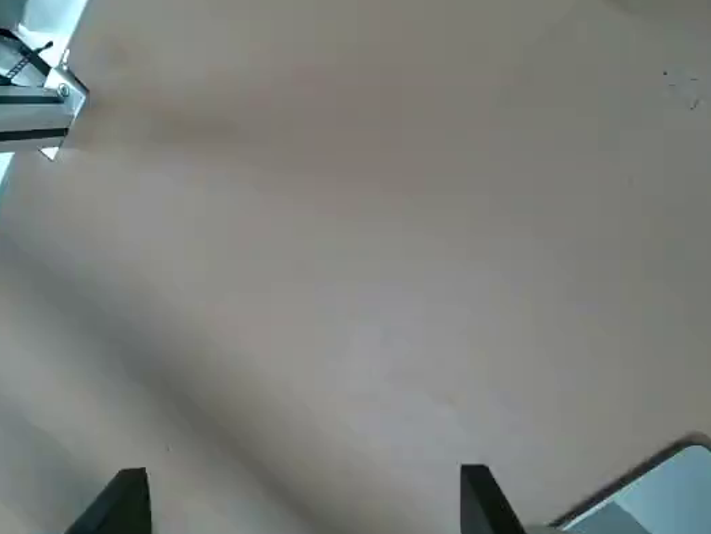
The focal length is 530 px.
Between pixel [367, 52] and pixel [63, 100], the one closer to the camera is pixel [367, 52].
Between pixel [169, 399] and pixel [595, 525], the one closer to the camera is pixel [595, 525].
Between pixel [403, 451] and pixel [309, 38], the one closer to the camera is pixel [309, 38].
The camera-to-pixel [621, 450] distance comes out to 0.432 m.
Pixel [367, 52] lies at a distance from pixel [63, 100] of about 0.278 m.
